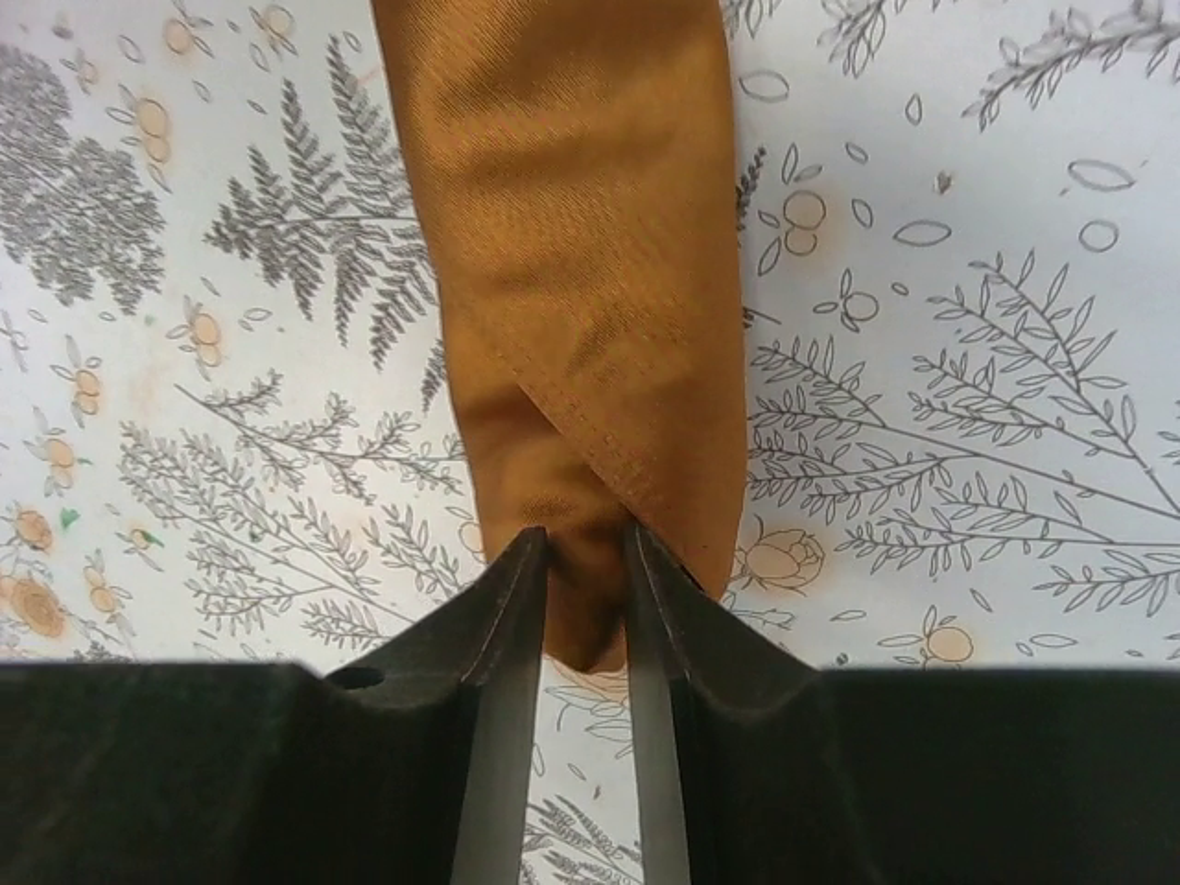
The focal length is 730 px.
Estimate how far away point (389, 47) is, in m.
0.144
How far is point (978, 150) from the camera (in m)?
0.142
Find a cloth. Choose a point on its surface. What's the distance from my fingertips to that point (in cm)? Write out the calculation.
Where the fingertips would meet: at (584, 544), depth ≈ 14.9 cm
Cloth: at (566, 124), depth ≈ 13.9 cm
Ahead = object depth - fingertip depth = 13.9 - 14.9 = -1.0 cm
Right of the fingertips ≈ -0.3 cm
Down from the fingertips ≈ -8.2 cm
Straight-line distance = √(ahead² + right² + down²) = √((-1.0)² + (-0.3)² + (-8.2)²) = 8.3 cm
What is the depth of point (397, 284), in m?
0.194
